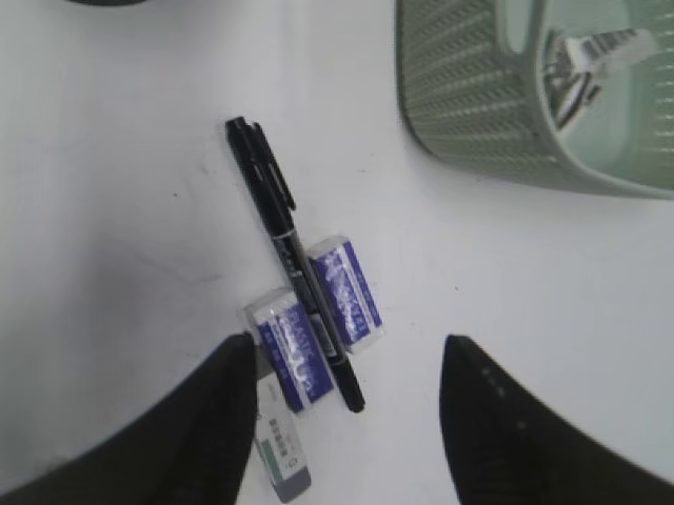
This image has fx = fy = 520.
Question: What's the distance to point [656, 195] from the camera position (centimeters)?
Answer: Looks like 21.8 centimeters.

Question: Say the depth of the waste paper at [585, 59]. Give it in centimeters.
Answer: Roughly 27.8 centimeters from the viewpoint.

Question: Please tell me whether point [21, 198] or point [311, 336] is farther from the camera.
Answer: Point [311, 336].

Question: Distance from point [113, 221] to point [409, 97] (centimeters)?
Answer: Roughly 14.9 centimeters.

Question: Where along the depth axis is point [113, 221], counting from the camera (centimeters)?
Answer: I'd estimate 19.9 centimeters.

